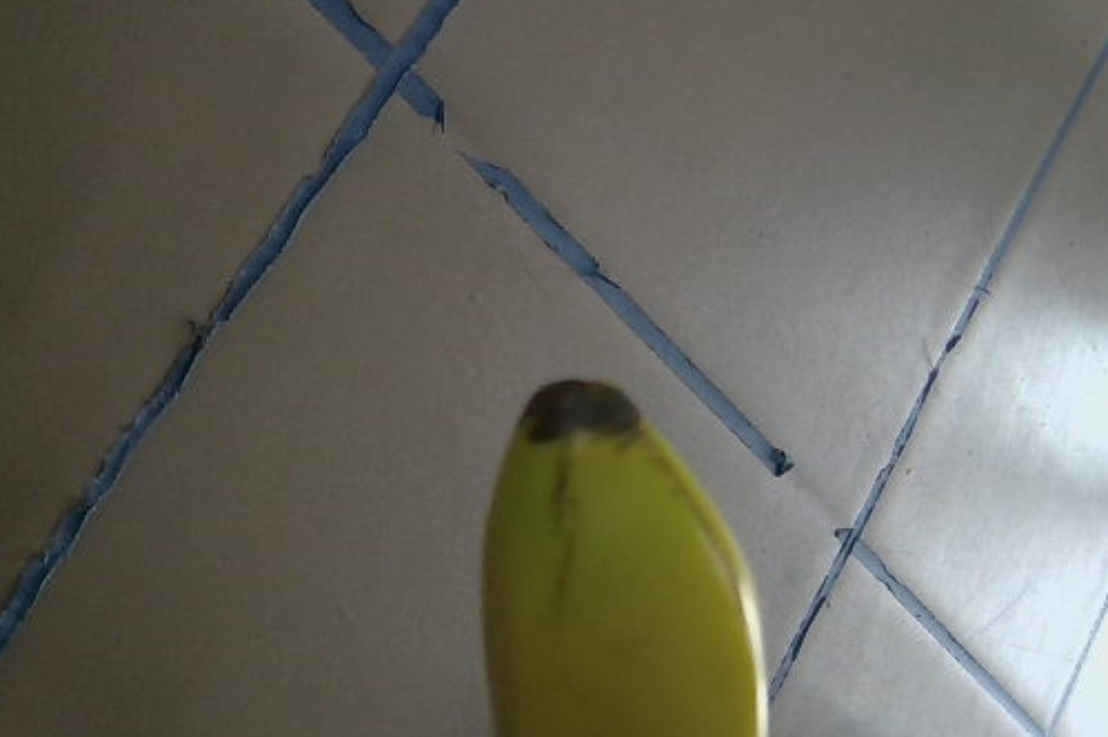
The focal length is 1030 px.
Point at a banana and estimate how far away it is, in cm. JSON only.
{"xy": [620, 602], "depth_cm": 14.2}
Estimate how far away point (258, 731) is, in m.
0.365
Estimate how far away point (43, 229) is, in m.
0.290
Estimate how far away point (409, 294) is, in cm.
37.0
